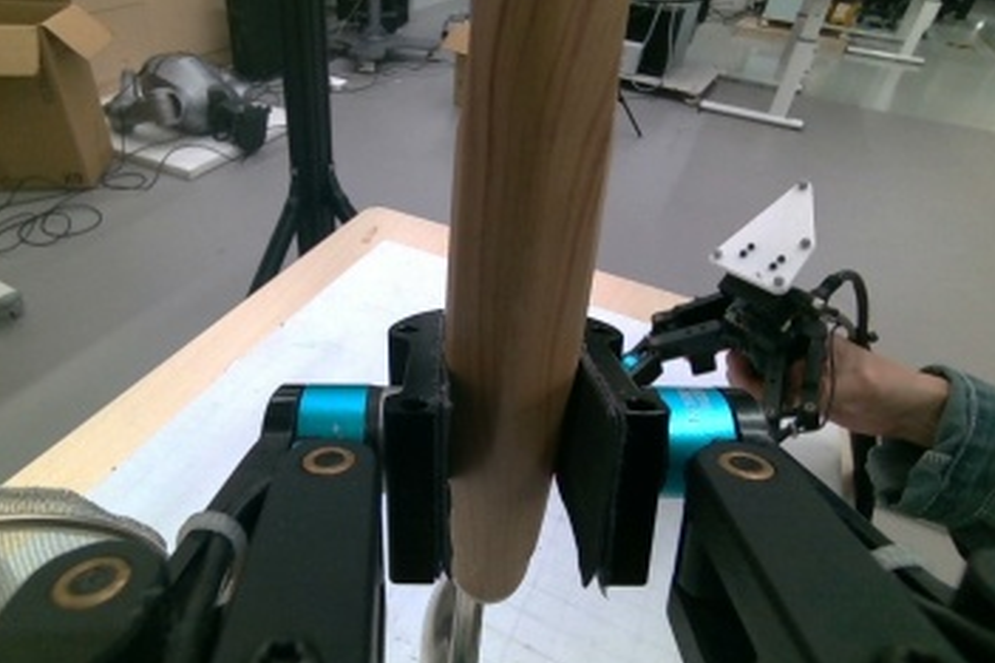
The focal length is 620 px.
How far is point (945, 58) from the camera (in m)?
4.403
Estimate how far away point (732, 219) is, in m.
2.264
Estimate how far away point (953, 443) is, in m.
0.398
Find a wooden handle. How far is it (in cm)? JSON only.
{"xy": [545, 43], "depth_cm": 6.7}
